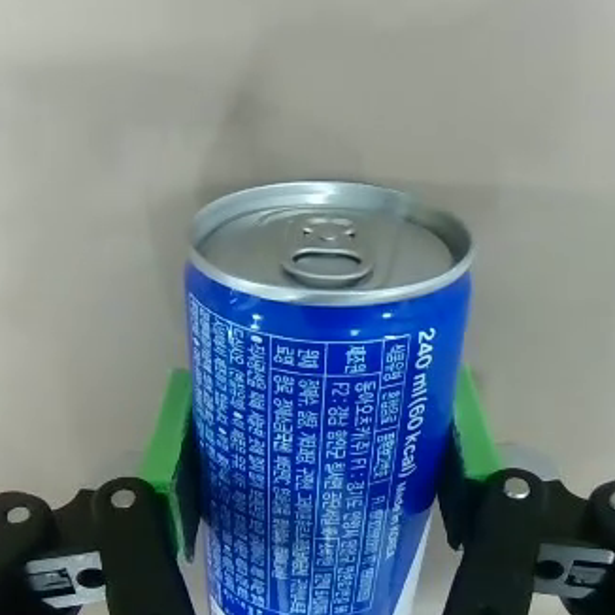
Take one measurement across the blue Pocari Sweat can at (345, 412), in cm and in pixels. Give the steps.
Real size ≈ 4.6 cm
Opposite edges: (194, 403), (450, 419)
Apparent size = √((450 − 194)² + (419 − 403)²) = 256 px
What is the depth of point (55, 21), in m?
0.141
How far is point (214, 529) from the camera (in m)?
0.125
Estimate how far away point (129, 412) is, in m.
0.174
